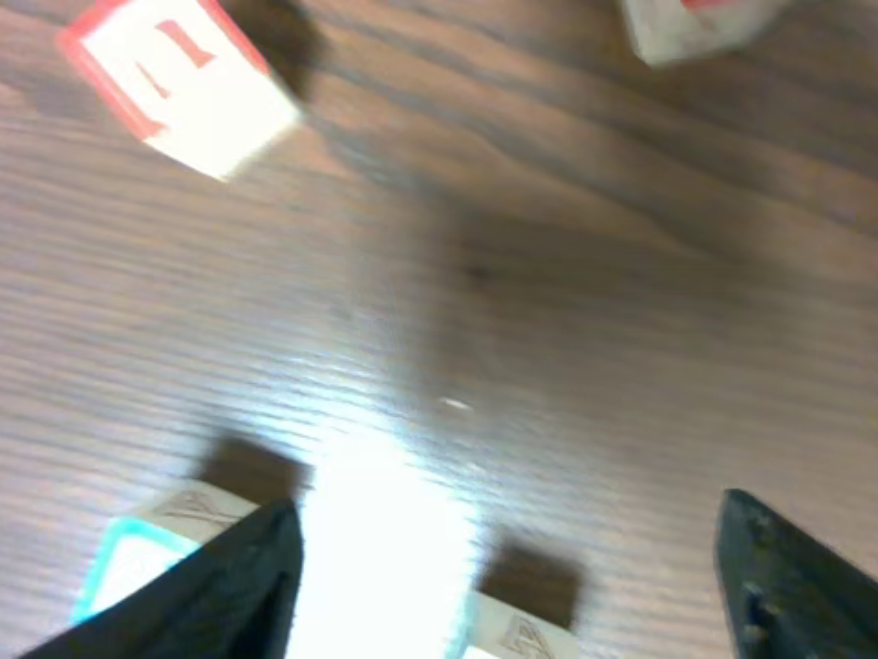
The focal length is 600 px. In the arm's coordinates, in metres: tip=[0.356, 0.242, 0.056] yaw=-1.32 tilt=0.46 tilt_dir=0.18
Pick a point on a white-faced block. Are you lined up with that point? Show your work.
White-faced block: pixel (172, 64)
Where the gripper would land: (491, 463)
Offset right in the image: about -0.068 m
Offset up in the image: about 0.092 m
Image right, in the arm's axes = (cos(yaw), sin(yaw)) = (cos(-1.32), sin(-1.32)) = (0.248, -0.969)
Image up, in the arm's axes = (-sin(yaw), cos(yaw)) = (0.969, 0.248)
Move = offset right * image right + offset up * image up = -0.068 * (0.248, -0.969) + 0.092 * (0.969, 0.248) = (0.072, 0.089) m
Goal = tip + move = (0.356, 0.242) + (0.072, 0.089) = (0.428, 0.331) m
Distance to move = sqrt(0.072^2 + 0.089^2) = 0.114 m
Lined up (within 0.02 m)? 0.114 >= 0.02, so no
